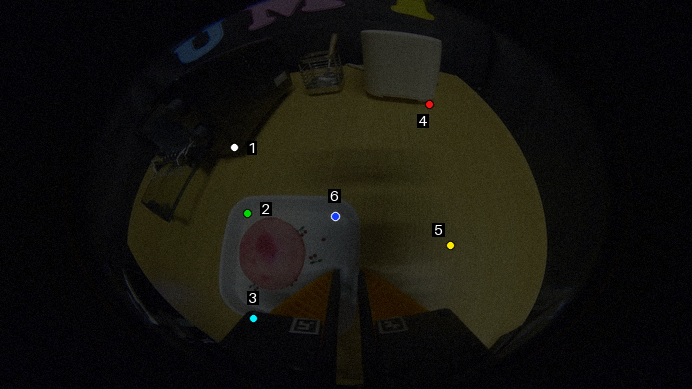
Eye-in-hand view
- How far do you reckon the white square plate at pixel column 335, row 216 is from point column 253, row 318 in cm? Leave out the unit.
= 14
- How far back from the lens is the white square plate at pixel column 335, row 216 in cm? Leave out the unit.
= 18
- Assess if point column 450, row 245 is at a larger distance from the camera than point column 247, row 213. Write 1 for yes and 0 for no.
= 0
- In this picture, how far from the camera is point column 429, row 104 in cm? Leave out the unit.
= 26
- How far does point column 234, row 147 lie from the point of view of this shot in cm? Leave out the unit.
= 21
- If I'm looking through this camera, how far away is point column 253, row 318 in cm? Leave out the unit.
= 6
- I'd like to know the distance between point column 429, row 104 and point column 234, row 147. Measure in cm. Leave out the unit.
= 34
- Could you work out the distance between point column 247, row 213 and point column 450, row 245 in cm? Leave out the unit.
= 24
